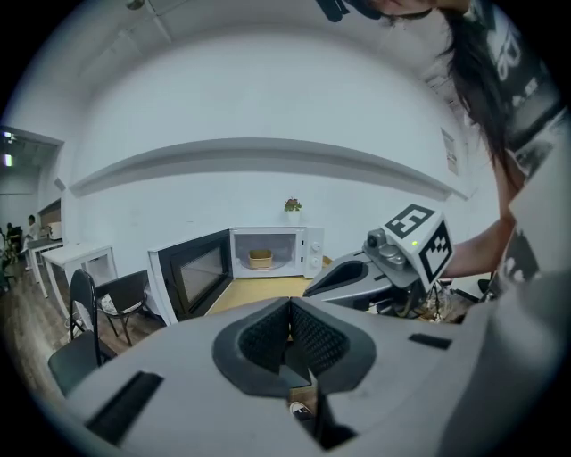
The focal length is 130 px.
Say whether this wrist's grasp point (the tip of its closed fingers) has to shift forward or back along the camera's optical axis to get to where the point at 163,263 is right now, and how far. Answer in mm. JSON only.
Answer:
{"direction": "forward", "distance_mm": 108}

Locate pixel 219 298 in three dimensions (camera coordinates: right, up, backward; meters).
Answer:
(-0.254, -0.265, -0.440)

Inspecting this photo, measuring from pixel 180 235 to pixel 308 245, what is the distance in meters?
0.940

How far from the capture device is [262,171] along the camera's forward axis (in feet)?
2.886

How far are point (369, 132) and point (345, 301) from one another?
44.68 inches

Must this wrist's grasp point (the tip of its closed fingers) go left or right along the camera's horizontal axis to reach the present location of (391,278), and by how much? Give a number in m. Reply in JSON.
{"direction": "right", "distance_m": 0.101}

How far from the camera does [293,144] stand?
2.522ft

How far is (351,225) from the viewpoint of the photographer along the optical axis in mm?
986

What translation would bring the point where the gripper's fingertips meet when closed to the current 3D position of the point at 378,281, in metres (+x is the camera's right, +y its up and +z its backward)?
(0.092, -0.005, -0.014)

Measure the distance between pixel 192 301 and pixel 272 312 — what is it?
37.2 cm

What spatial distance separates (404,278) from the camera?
0.105m

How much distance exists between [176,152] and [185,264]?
0.958 meters

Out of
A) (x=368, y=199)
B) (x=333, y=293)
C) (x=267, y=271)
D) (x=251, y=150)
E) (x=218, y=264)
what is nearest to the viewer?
(x=333, y=293)

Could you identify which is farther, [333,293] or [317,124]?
[317,124]

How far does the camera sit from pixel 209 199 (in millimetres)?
862

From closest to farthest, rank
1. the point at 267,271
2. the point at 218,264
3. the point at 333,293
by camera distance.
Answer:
the point at 333,293 < the point at 218,264 < the point at 267,271

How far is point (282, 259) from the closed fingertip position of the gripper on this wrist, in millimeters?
667

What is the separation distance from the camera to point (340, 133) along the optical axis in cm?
74.0

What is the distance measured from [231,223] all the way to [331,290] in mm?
873

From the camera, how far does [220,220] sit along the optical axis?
0.883 meters

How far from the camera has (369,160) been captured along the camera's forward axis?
0.871 metres

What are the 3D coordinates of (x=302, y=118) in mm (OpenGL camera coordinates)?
(101, 694, -707)

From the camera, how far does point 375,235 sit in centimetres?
15.7

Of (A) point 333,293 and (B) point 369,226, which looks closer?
(A) point 333,293

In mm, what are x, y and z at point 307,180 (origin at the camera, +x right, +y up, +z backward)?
(145, 336, -917)

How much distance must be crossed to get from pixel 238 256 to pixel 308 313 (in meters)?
0.739
